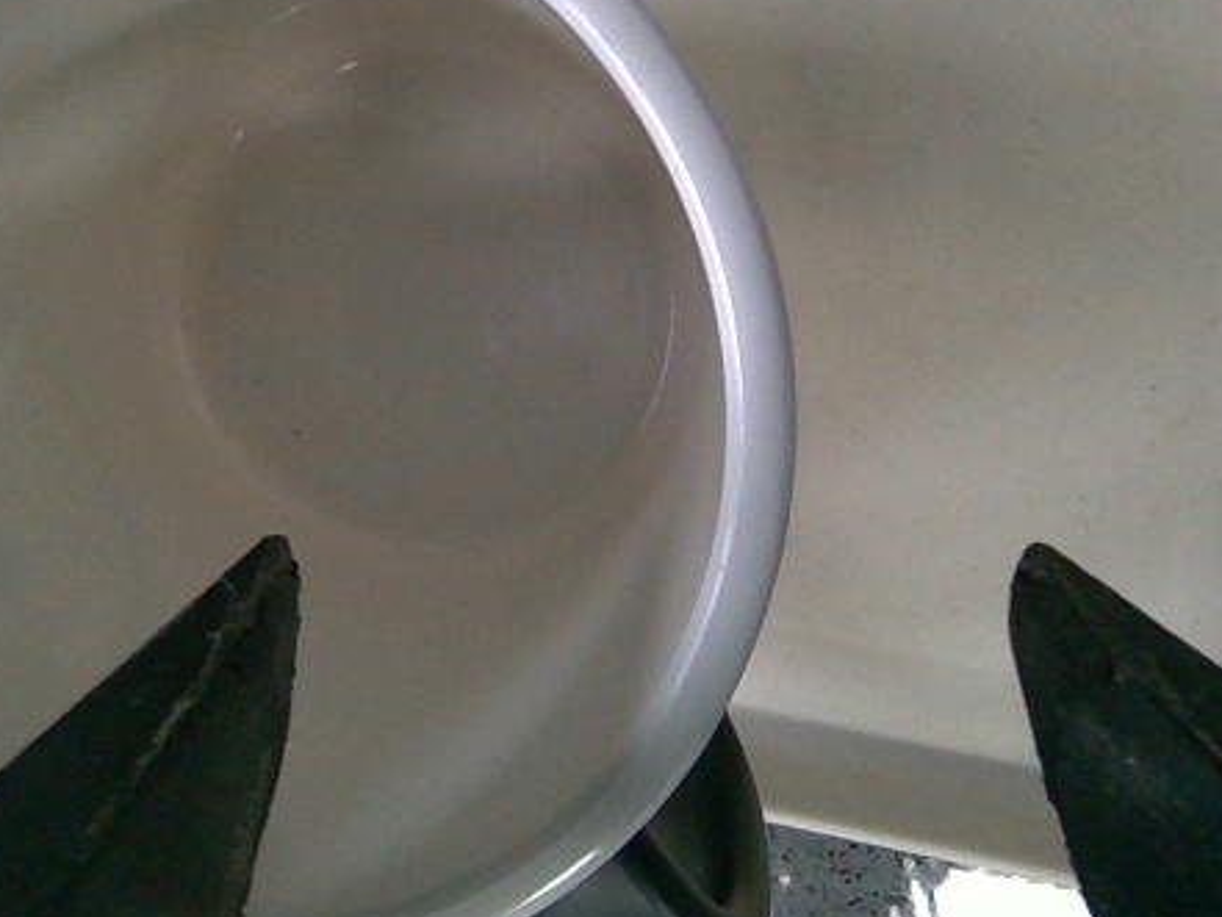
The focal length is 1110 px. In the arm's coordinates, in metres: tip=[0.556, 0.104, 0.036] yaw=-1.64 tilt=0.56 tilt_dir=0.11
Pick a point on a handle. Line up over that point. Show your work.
Handle: at (677, 907)
Where the gripper would land: (644, 573)
Error right in the image ≈ 0.003 m
Error up in the image ≈ -0.029 m
Image right, in the arm's axes = (cos(yaw), sin(yaw)) = (cos(-1.64), sin(-1.64)) = (-0.069, -0.998)
Image up, in the arm's axes = (-sin(yaw), cos(yaw)) = (0.998, -0.069)
Move = error right * image right + error up * image up = 0.003 * (-0.069, -0.998) + (-0.029) * (0.998, -0.069) = (-0.029, -0.001) m
New position = tip + move = (0.556, 0.104) + (-0.029, -0.001) = (0.527, 0.103) m
Distance to move = sqrt((-0.029)^2 + (-0.001)^2) = 0.029 m
Lined up to begin with (within 0.02 m)? 0.029 >= 0.02, so no
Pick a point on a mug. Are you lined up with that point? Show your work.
Mug: at (184, 173)
Where the gripper would land: (644, 573)
Error right in the image ≈ -0.070 m
Error up in the image ≈ 0.046 m
Image right, in the arm's axes = (cos(yaw), sin(yaw)) = (cos(-1.64), sin(-1.64)) = (-0.069, -0.998)
Image up, in the arm's axes = (-sin(yaw), cos(yaw)) = (0.998, -0.069)
Move = error right * image right + error up * image up = -0.070 * (-0.069, -0.998) + 0.046 * (0.998, -0.069) = (0.051, 0.067) m
New position = tip + move = (0.556, 0.104) + (0.051, 0.067) = (0.607, 0.171) m
Distance to move = sqrt(0.051^2 + 0.067^2) = 0.084 m
Lined up (within 0.02 m)? 0.084 >= 0.02, so no
